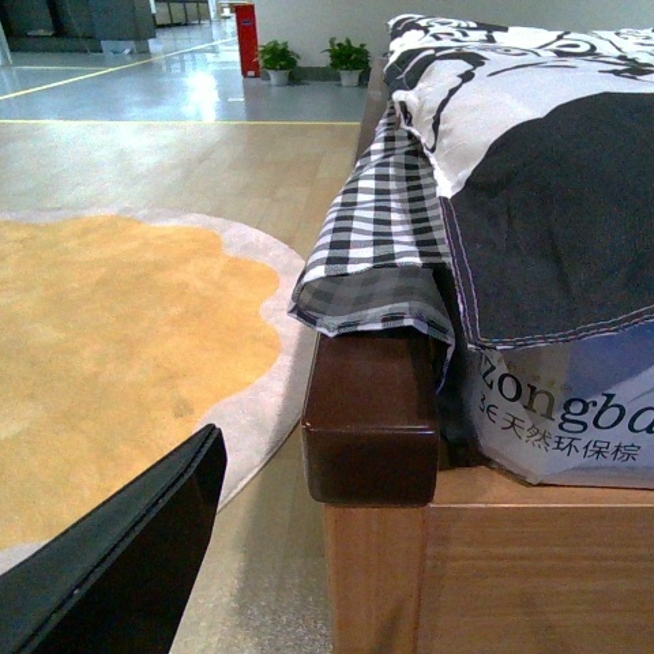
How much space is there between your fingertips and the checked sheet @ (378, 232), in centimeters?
20.1 centimeters

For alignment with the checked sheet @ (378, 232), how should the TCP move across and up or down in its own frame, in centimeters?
1.5 centimeters left / 2.8 centimeters down

